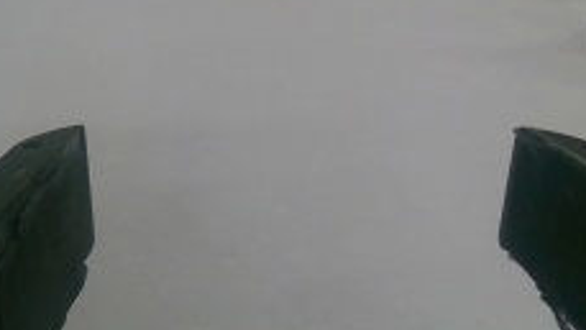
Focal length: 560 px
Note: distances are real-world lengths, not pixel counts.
Measured point to point, point (577, 14) and point (19, 8) are 26 cm apart.
Judging by eye, point (118, 318) is 14 cm from the camera.
The estimated depth of point (385, 1) from the camera is 26 cm.
Going straight from point (129, 124) to point (239, 328) covers 8 cm.
The actual distance between point (118, 318) and point (239, 141) is close to 7 cm.
From the lens, point (239, 328) is about 15 cm away.
Point (19, 8) sits 20 cm from the camera.
